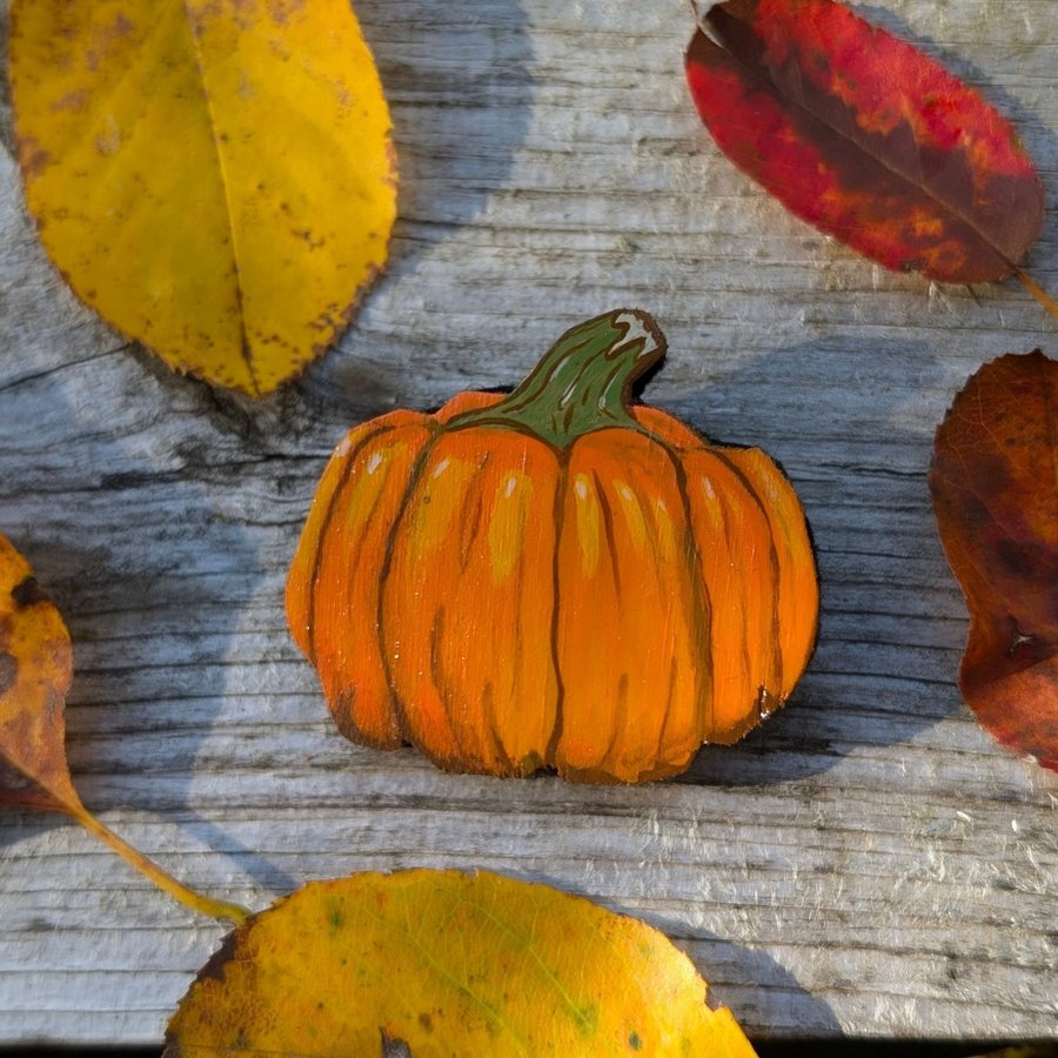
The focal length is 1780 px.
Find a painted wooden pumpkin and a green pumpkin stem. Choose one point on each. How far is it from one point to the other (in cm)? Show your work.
Painted wooden pumpkin: at (555, 574), depth ≈ 16.5 cm
Green pumpkin stem: at (581, 380), depth ≈ 16.8 cm
Offset in the image plane ≈ 1.8 cm
Depth offset = 16.8 - 16.5 = 0.3 cm
Distance = √(offset in the image plane² + depth offset²) = √(1.8² + 0.3²) = 1.8 cm
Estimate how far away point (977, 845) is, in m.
0.179
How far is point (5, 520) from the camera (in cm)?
19.0
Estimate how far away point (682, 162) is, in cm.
19.8
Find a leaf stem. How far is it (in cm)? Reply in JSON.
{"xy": [158, 871], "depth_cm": 17.7}
